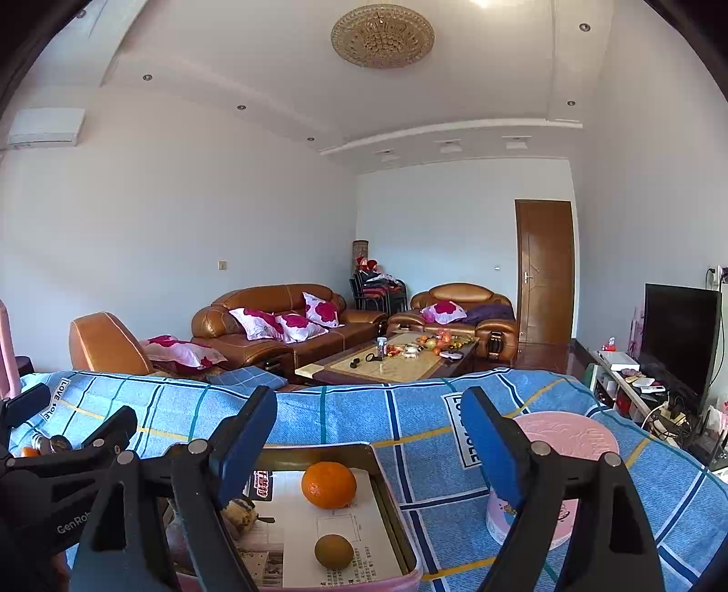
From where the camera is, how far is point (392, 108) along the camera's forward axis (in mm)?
2559

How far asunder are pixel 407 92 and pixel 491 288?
2829 millimetres

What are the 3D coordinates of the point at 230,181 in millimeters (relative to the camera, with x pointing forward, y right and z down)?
(2444, -1438, -1385)

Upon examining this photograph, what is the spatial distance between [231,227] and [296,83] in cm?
163.2

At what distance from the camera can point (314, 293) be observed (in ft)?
10.995

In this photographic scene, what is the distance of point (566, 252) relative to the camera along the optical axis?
10.549 ft

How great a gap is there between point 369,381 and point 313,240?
9.128 ft

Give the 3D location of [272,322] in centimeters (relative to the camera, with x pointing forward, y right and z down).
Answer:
(230.0, -80.6, 7.3)

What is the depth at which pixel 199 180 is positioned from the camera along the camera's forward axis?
6.978 feet

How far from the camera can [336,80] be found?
199.6 cm

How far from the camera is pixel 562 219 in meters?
3.176

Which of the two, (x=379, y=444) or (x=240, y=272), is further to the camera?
(x=240, y=272)

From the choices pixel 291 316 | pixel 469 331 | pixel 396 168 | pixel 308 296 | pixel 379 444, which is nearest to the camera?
pixel 379 444

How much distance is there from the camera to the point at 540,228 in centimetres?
335.4

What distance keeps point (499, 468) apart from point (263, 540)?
0.636 feet

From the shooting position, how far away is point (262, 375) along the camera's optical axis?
138.2cm

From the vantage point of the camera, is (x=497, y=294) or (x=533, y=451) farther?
(x=497, y=294)
